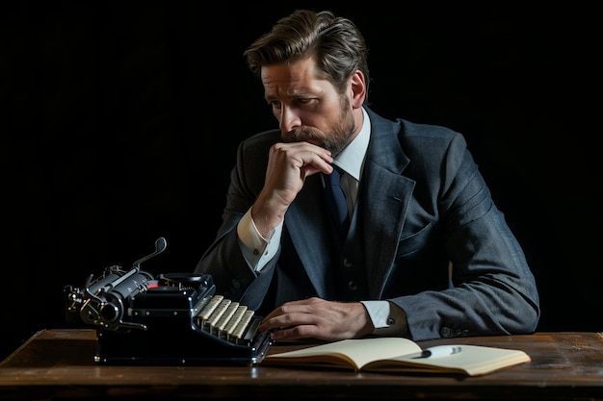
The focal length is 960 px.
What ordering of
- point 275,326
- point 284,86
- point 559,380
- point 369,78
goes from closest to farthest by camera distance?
point 559,380, point 275,326, point 284,86, point 369,78

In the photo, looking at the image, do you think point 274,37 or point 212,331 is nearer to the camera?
point 212,331

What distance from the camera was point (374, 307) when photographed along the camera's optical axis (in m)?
2.95

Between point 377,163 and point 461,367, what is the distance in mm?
1244

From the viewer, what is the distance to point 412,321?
2.94 m

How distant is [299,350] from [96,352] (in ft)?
1.95

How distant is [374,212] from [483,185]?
0.43m

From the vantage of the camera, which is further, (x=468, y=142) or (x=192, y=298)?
(x=468, y=142)

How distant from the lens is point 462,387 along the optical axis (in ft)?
7.79

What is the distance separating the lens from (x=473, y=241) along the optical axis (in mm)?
3312

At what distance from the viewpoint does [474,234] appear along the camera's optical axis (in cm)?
333

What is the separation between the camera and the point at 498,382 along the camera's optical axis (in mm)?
2373

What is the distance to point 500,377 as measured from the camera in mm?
2406

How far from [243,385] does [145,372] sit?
0.97 ft

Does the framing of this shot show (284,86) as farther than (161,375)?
Yes

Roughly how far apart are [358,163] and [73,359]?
1.35 m

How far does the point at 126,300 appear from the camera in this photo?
2652 millimetres

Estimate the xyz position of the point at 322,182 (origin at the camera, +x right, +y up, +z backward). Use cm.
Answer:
(8, 7, -361)

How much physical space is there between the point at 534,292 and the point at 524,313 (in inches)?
5.5

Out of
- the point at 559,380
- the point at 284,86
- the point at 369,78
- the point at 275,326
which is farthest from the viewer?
the point at 369,78

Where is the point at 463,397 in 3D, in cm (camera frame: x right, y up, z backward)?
(40, -49, -238)

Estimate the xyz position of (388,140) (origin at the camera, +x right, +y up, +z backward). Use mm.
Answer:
(328, 225, -3596)

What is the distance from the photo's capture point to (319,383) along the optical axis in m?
2.41
